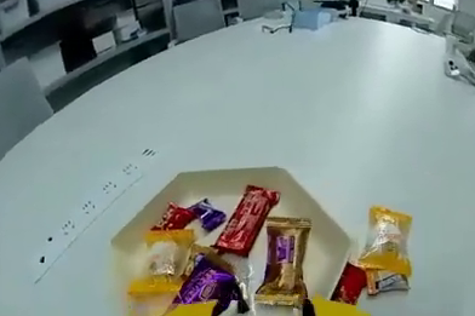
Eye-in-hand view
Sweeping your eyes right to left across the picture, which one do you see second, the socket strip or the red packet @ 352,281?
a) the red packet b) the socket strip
b
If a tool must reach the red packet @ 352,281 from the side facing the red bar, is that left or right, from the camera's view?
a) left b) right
a
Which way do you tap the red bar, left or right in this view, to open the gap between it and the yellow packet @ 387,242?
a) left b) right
a
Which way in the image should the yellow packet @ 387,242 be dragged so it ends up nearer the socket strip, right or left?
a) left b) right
a
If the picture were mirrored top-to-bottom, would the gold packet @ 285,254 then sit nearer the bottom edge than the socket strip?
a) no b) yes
a
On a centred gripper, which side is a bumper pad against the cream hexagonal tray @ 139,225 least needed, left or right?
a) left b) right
b
